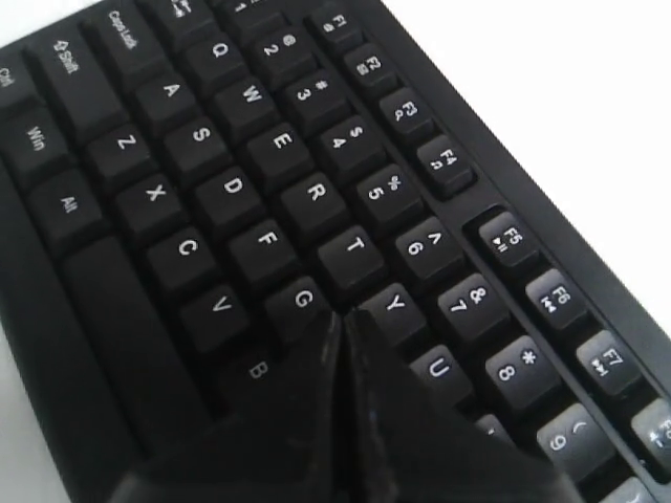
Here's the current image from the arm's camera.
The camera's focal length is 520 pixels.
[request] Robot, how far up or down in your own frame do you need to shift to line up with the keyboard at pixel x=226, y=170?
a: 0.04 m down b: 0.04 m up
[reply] b
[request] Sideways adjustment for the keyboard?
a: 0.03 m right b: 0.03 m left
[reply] b
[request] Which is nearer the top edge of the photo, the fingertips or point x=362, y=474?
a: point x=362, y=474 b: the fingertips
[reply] b
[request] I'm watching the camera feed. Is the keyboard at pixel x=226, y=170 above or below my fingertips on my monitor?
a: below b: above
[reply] b
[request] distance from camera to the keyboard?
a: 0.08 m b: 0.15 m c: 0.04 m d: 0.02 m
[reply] b
